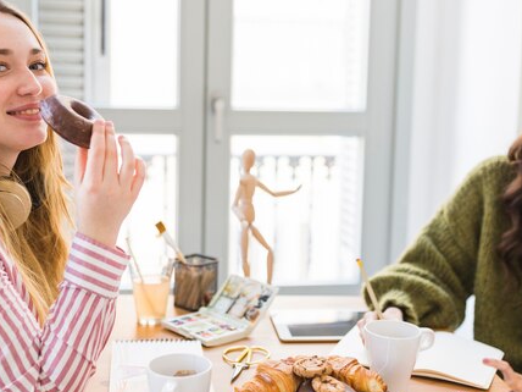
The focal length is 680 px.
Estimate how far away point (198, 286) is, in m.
1.509
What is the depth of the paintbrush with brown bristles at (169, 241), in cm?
147.2
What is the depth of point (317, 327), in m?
1.427
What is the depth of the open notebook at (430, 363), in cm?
122.2
